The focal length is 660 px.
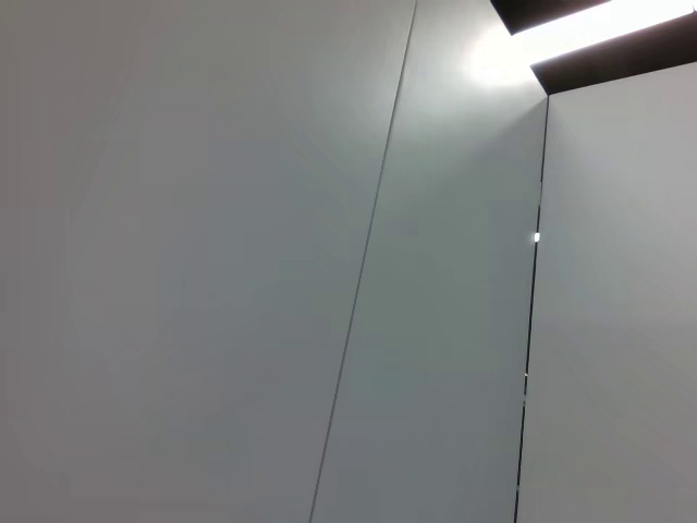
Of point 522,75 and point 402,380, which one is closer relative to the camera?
point 402,380

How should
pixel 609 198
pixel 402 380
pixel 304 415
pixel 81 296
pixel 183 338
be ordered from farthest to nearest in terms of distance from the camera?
pixel 609 198 > pixel 402 380 > pixel 304 415 > pixel 183 338 > pixel 81 296

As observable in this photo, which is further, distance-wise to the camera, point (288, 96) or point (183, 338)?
point (288, 96)

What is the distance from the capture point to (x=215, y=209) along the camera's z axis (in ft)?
1.763

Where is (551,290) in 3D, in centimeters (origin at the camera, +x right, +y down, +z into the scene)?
(32.6, 4.0, 103.5)

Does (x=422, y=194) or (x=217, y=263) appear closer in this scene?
(x=217, y=263)

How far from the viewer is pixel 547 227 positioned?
1.090 meters

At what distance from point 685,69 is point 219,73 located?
82.9cm

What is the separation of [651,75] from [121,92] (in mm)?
918

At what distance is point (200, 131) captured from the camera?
531 millimetres

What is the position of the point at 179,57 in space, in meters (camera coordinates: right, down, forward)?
(-0.126, -0.161, 0.518)

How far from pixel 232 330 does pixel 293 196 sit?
144 mm

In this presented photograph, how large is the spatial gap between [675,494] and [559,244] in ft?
1.327

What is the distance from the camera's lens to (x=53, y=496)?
16.46 inches

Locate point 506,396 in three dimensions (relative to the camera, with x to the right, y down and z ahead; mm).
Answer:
(234, 187, 943)

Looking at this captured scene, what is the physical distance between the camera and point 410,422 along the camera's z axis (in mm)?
739

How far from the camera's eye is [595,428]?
899mm

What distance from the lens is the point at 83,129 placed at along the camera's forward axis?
1.483ft

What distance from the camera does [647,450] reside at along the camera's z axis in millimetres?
847

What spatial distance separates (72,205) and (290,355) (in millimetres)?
235

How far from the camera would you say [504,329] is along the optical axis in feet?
3.139

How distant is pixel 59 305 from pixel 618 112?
96.0 centimetres

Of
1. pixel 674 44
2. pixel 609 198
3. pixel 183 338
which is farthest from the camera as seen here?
pixel 674 44
